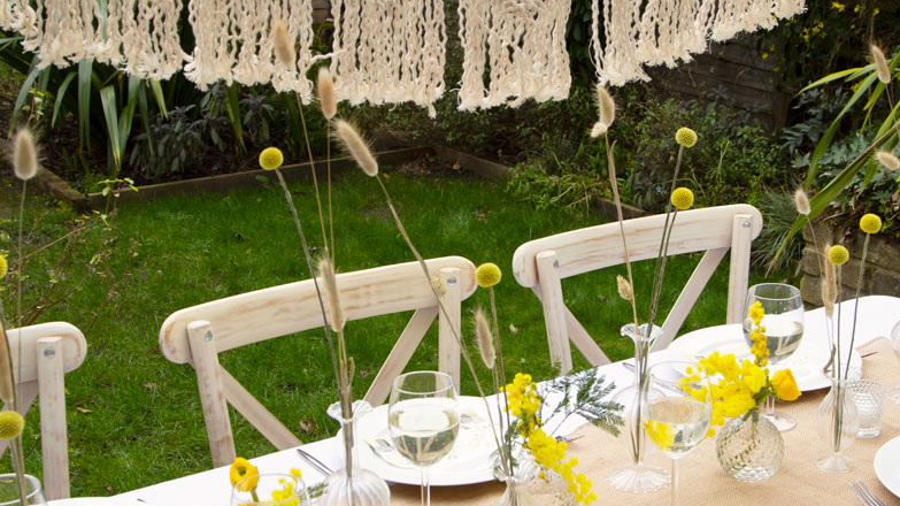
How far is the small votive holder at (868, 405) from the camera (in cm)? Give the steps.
Edges: (862, 378), (875, 437)
Physical span ≈ 8.3 cm
Apparent span = √((875 - 862)² + (437 - 378)²) = 60 px
Focal length ≈ 1250 px
Depth = focal length · physical span / apparent span = 1250 · 8.3 / 60 = 172.9 cm
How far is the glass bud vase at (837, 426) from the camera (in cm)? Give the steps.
Edges: (838, 381), (836, 472)
Physical span ≈ 11.9 cm
Apparent span = √((838 - 836)² + (472 - 381)²) = 91 px
Depth = focal length · physical span / apparent span = 1250 · 11.9 / 91 = 163.5 cm
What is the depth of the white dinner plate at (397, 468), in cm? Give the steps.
Edges: (359, 453), (493, 437)
Physical span ≈ 18.0 cm
Apparent span = √((493 - 359)² + (453 - 437)²) = 135 px
Depth = focal length · physical span / apparent span = 1250 · 18.0 / 135 = 166.7 cm
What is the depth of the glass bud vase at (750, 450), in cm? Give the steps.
Edges: (754, 410), (753, 482)
Physical span ≈ 9.2 cm
Apparent span = √((754 - 753)² + (482 - 410)²) = 72 px
Depth = focal length · physical span / apparent span = 1250 · 9.2 / 72 = 159.7 cm
